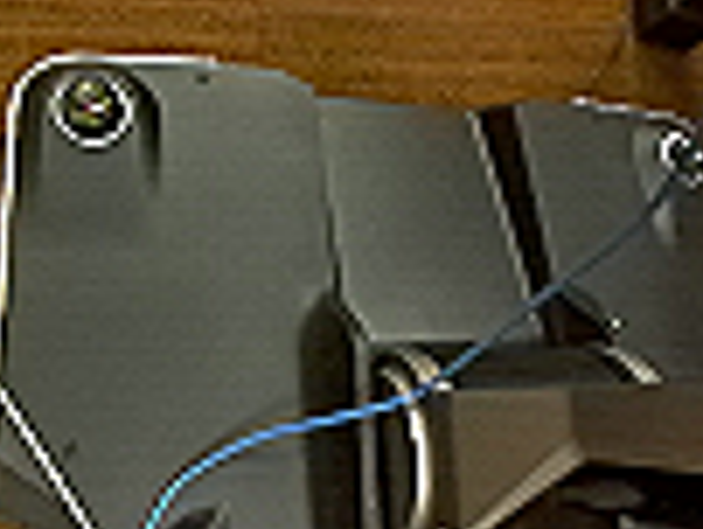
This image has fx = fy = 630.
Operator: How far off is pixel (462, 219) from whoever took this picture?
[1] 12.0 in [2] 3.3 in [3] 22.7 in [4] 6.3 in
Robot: 3
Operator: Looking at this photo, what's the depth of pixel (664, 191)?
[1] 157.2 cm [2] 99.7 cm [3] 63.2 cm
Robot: 3
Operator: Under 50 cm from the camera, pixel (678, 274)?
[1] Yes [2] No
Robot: 2
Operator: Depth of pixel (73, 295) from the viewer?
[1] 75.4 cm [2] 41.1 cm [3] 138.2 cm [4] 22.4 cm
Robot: 2
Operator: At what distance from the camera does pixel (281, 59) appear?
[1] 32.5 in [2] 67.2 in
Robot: 1
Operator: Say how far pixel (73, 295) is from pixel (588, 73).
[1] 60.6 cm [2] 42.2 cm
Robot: 1
